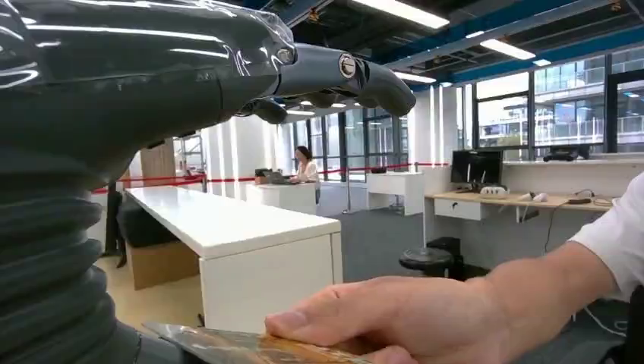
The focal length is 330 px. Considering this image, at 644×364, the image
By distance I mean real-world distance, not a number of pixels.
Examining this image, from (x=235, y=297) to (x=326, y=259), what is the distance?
14.2 centimetres

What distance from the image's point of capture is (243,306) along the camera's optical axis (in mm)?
403

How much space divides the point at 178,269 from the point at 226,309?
698 mm

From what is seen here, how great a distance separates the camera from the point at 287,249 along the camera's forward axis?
43.1 centimetres

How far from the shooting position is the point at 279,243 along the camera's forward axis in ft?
1.39

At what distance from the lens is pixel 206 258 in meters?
0.37

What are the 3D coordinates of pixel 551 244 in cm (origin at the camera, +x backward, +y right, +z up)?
(-208.0, 144.8, -39.5)

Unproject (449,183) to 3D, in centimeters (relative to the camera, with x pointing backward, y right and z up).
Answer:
(-276.3, 104.1, 0.4)

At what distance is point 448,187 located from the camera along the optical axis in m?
2.74

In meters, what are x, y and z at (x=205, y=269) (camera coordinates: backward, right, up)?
(-0.370, -0.139, -0.098)

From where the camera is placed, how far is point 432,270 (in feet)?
6.33

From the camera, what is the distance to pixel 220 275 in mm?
381

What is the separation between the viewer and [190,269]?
1013 mm

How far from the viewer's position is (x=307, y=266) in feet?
1.49
